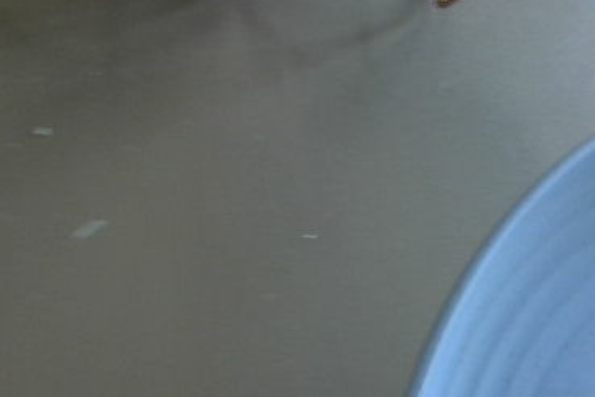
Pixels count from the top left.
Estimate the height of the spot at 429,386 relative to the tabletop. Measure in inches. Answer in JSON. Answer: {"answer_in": 3.6}
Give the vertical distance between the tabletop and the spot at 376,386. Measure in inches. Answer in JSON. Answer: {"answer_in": 0.0}
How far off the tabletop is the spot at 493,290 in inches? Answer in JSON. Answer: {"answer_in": 3.6}
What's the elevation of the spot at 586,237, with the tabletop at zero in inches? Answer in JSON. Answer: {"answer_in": 3.5}
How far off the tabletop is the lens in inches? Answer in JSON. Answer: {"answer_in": 9.1}
